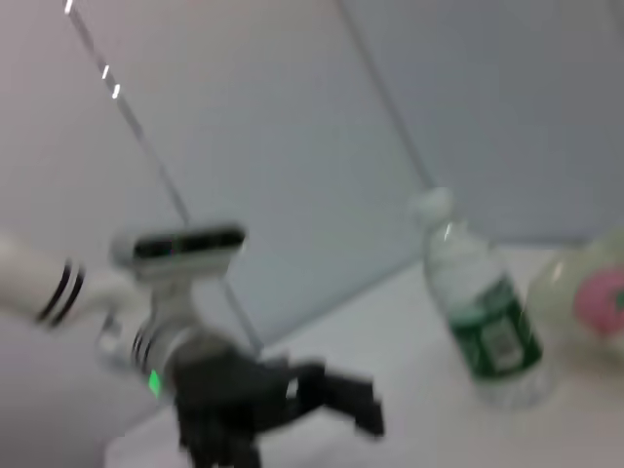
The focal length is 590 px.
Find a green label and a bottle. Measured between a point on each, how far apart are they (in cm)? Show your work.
Green label: at (499, 345), depth: about 42.8 cm
Bottle: at (469, 282), depth: about 42.5 cm
Difference across the image: about 5.1 cm
Depth difference = 42.8 - 42.5 = 0.3 cm
Straight-line distance = sqrt(difference across the image^2 + depth difference^2) = sqrt(5.1^2 + 0.3^2) = 5.1 cm
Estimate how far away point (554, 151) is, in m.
0.666
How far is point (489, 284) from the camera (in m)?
0.425
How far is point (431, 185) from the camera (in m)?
0.916
